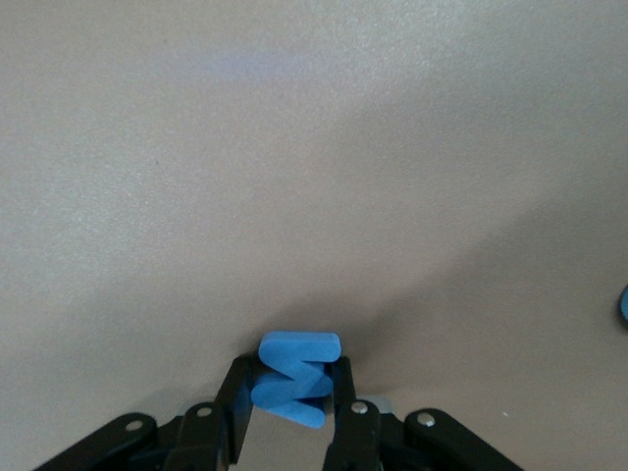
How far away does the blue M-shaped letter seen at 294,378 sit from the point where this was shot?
roughly 145 millimetres
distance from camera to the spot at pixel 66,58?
roughly 139 millimetres
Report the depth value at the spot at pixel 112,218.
roughly 150 millimetres
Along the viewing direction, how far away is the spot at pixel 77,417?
roughly 167 millimetres
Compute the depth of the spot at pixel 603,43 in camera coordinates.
roughly 135 millimetres
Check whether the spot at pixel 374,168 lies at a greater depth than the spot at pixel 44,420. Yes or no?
no
